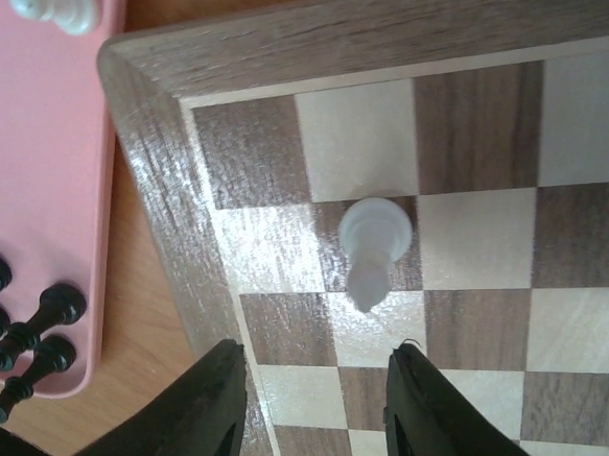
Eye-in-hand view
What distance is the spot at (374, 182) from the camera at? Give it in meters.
Close to 0.111 m.
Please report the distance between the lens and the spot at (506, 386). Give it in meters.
Depth: 0.130 m.
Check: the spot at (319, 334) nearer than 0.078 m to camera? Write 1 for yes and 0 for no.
0
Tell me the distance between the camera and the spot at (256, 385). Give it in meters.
Depth: 0.155 m.
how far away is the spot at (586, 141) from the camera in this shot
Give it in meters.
I'd say 0.095 m.
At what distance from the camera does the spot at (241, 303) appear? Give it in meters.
Maybe 0.140 m.
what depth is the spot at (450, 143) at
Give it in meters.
That's 0.102 m.
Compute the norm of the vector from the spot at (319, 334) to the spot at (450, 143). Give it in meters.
Around 0.075 m.
